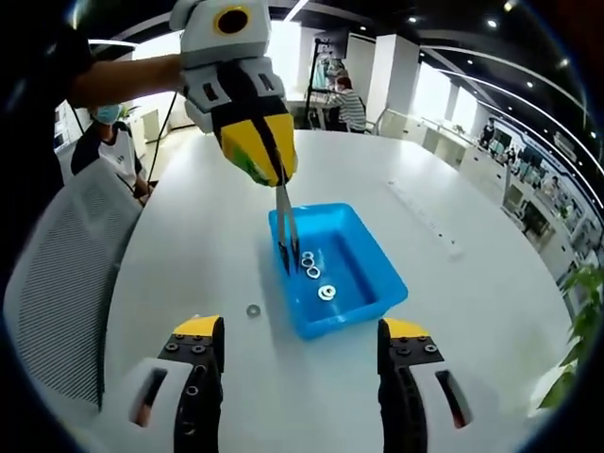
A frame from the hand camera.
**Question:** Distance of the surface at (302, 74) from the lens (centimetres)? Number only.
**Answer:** 290.0

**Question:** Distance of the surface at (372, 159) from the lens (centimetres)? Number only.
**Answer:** 60.5

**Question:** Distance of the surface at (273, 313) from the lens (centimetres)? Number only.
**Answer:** 21.1

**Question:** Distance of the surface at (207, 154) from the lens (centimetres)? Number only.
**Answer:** 53.7

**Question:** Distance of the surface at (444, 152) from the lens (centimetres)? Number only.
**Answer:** 233.1

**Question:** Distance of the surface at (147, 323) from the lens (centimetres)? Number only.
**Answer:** 16.9

